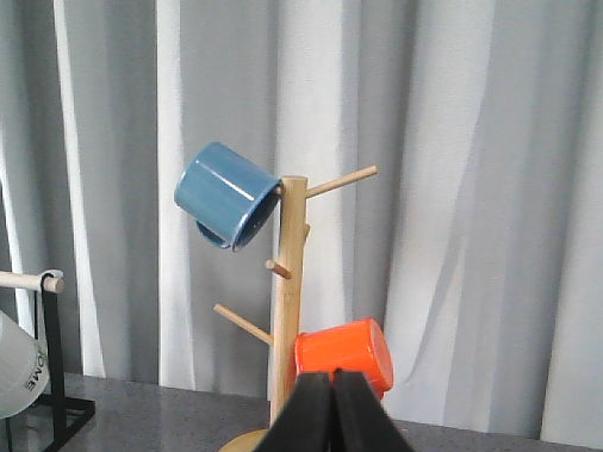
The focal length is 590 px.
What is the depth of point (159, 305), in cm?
73.2
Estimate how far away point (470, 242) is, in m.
0.596
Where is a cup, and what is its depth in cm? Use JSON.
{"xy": [225, 191], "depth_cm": 47.9}
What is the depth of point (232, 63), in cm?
62.5
